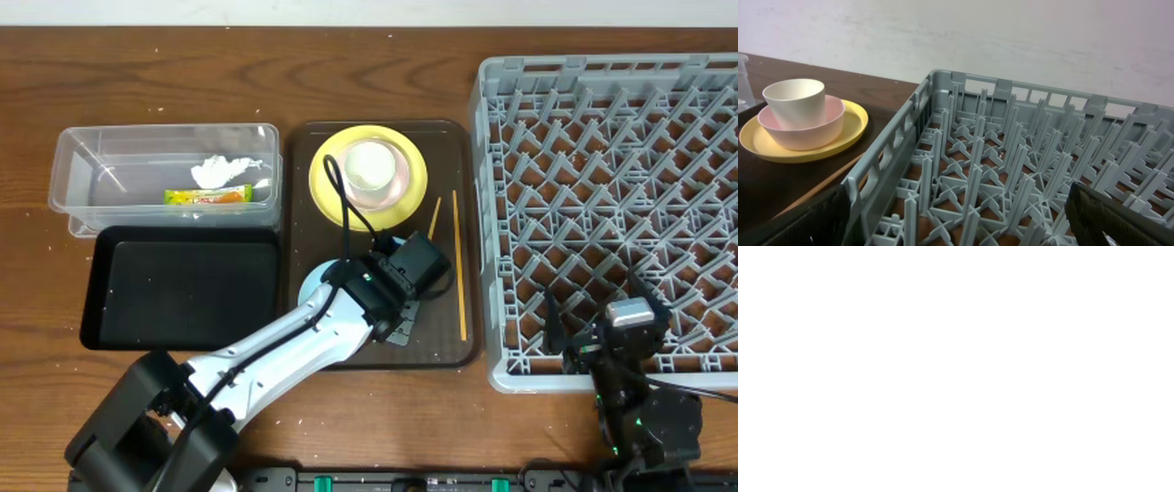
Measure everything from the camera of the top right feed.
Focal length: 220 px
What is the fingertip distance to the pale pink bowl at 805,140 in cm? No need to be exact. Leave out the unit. 32
